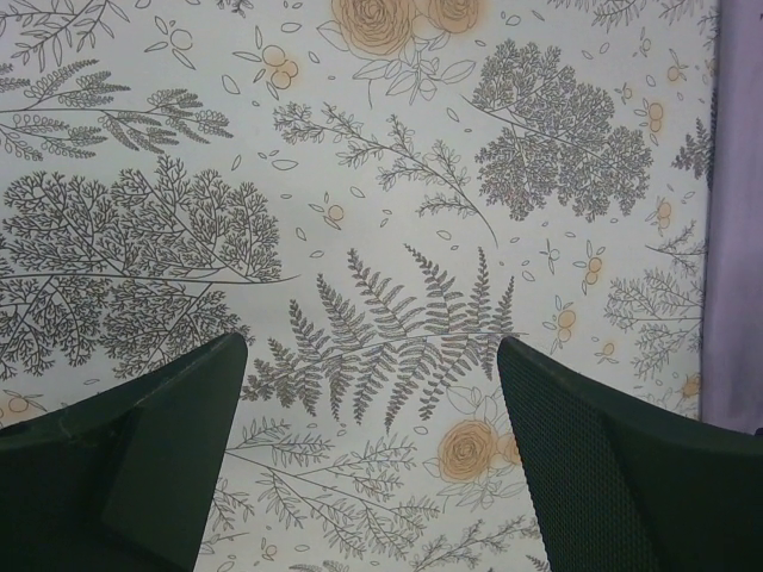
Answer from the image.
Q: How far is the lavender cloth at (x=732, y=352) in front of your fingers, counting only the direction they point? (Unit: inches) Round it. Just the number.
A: 4
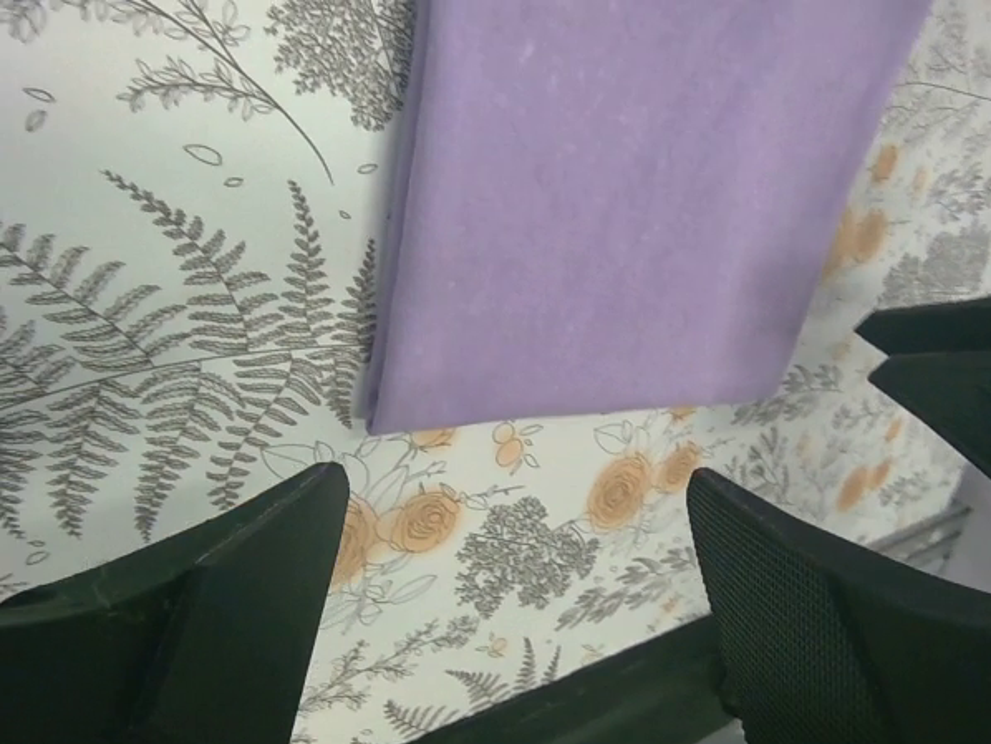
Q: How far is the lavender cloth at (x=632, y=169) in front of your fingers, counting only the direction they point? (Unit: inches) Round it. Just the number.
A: 6
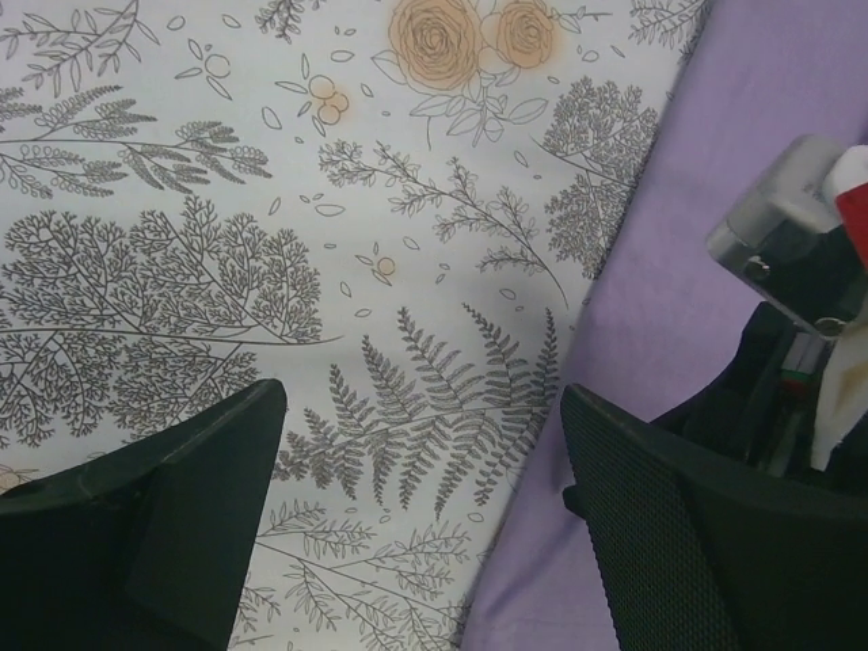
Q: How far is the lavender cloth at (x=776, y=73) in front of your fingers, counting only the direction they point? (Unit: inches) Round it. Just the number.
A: 8
